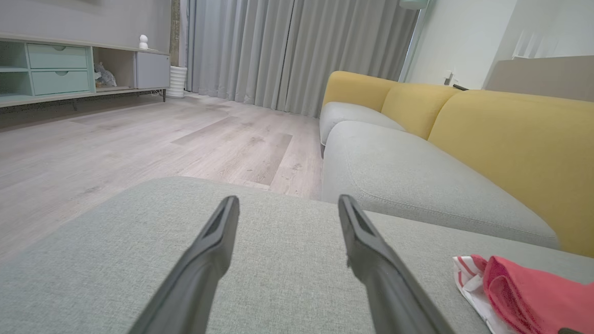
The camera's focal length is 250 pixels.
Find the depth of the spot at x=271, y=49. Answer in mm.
Around 3430 mm.
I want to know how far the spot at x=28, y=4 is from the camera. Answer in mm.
It's about 1466 mm away.
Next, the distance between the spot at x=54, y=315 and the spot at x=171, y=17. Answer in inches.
134 in
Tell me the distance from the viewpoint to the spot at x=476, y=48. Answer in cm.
I'd estimate 183 cm.
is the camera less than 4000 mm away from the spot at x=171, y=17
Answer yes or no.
yes
